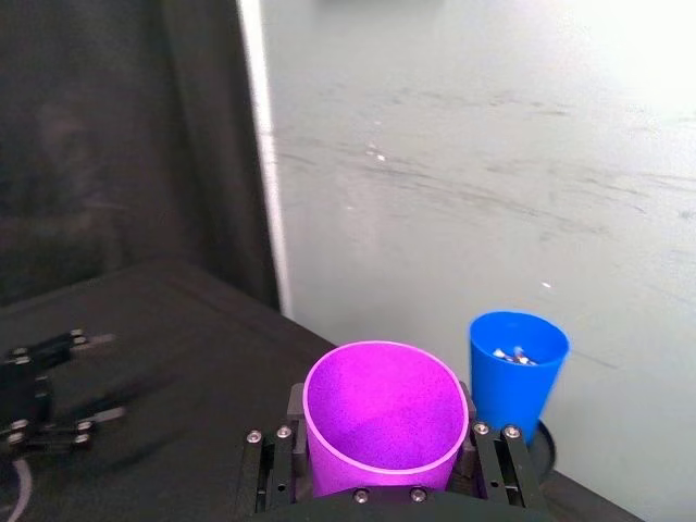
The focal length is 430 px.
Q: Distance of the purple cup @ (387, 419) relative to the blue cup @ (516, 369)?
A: 12.7 centimetres
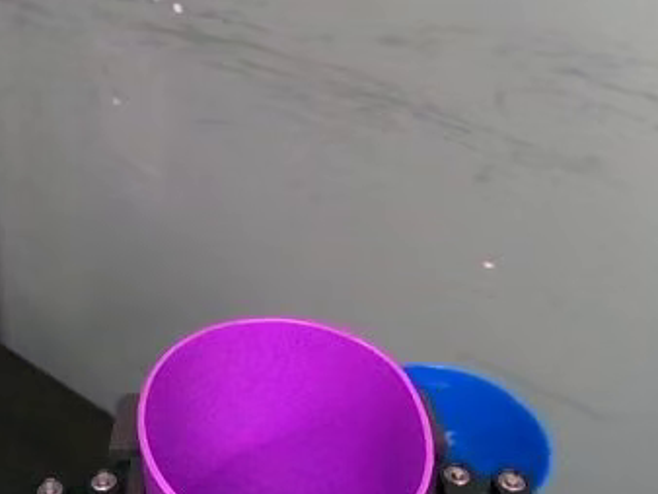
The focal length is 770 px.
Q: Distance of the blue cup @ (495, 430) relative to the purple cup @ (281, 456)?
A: 11.9 centimetres
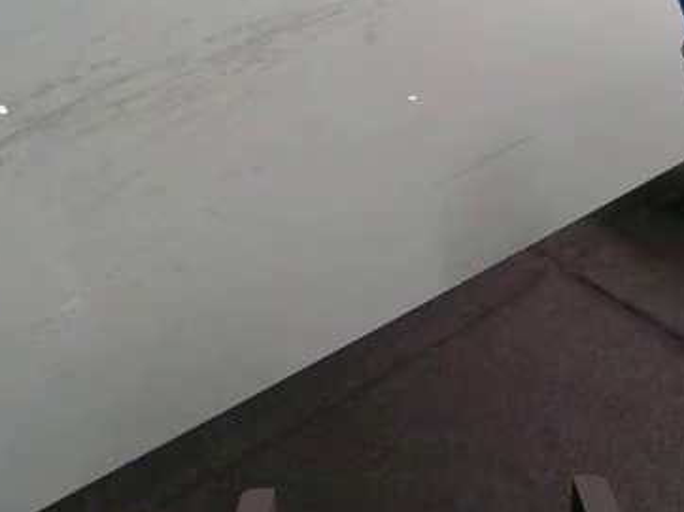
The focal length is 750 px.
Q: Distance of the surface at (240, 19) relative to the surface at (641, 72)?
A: 40.3 centimetres
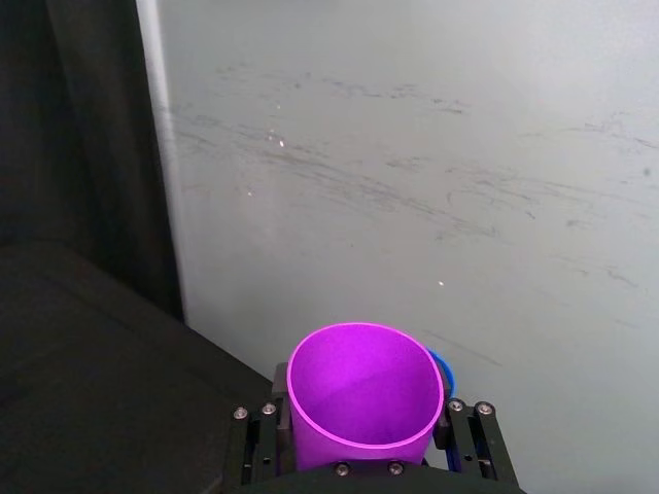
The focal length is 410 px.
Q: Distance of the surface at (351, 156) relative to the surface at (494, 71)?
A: 22.5 centimetres
